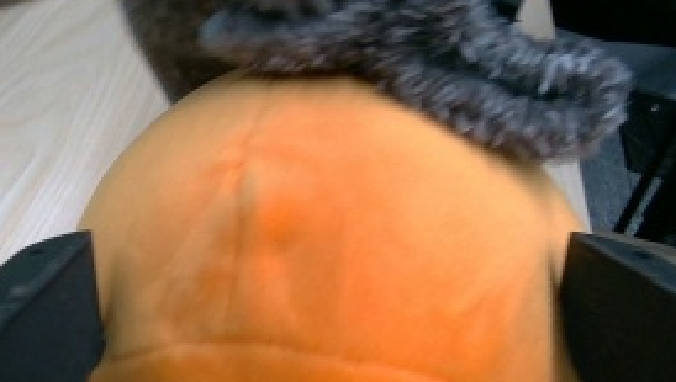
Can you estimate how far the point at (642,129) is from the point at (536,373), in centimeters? 145.5 centimeters
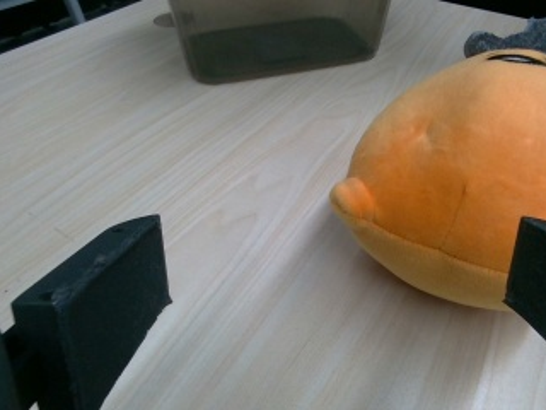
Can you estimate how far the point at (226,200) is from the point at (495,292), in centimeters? 16.9 centimeters
